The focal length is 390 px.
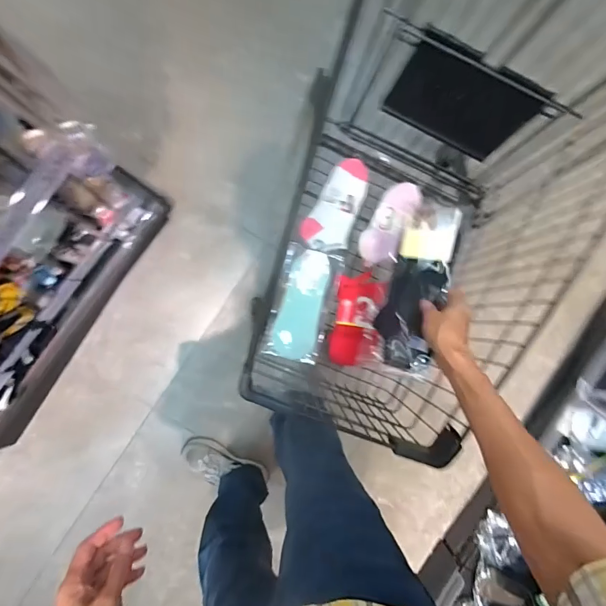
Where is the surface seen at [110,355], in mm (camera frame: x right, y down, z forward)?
(-575, 158, 1160)

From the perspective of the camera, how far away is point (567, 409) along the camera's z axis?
1200 millimetres

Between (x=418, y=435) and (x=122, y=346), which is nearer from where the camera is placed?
(x=418, y=435)

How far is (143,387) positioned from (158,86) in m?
0.915

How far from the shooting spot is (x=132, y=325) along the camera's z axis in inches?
45.91

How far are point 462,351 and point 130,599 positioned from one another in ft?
4.232

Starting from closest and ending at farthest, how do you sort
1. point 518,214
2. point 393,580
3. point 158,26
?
point 393,580, point 518,214, point 158,26

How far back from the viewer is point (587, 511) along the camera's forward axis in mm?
333

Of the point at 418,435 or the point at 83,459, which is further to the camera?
the point at 83,459

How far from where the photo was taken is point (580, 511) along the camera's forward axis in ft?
1.096

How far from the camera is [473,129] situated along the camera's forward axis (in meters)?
0.656

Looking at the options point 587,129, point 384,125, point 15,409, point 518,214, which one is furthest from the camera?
point 15,409

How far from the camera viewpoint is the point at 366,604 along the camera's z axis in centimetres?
43.2

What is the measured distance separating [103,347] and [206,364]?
30.2 cm

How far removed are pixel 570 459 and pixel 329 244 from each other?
1021 millimetres

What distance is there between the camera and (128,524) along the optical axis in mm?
1164

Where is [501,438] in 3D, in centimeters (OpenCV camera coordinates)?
(20.2, 13.9, 39.5)

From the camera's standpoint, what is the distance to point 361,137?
31.33 inches

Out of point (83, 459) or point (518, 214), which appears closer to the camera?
point (518, 214)

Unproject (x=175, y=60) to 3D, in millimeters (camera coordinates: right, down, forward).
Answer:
(-386, -734, 1172)

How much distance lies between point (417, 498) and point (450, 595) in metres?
0.268

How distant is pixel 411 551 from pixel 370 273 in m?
1.078

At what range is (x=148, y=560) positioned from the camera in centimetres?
118.9
